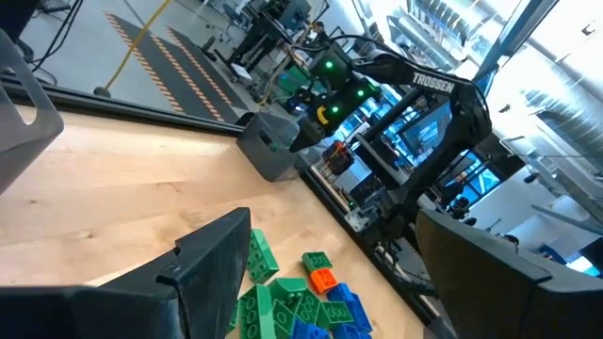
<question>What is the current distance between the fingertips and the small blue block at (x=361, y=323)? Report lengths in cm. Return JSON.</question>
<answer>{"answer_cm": 42.2}</answer>
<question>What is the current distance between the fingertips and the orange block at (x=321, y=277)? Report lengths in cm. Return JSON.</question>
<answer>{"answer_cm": 40.0}</answer>
